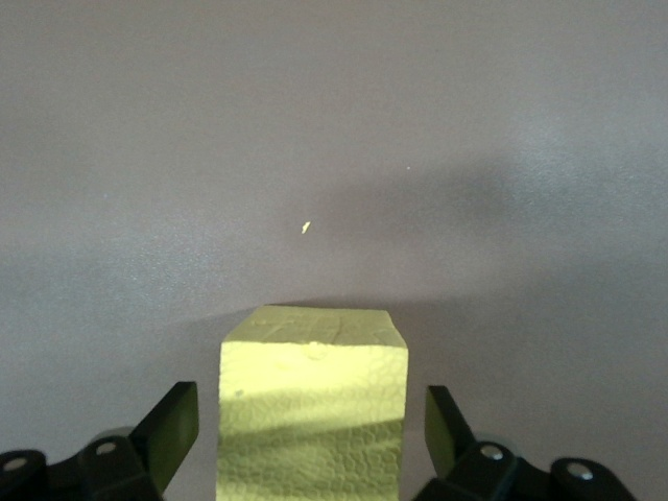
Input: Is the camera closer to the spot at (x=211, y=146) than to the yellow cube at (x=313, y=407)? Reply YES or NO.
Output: NO
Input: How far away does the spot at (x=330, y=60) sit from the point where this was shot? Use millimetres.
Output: 185 millimetres, roughly.
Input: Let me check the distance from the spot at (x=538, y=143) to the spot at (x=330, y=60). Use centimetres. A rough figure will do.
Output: About 10 centimetres, straight-line.
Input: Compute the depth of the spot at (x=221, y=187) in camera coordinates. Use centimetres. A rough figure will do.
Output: It's 19 centimetres away.
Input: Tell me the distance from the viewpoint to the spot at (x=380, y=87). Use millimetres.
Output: Somewhere near 185 millimetres.
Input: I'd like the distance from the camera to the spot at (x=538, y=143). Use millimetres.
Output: The camera is 185 millimetres from the spot at (x=538, y=143).
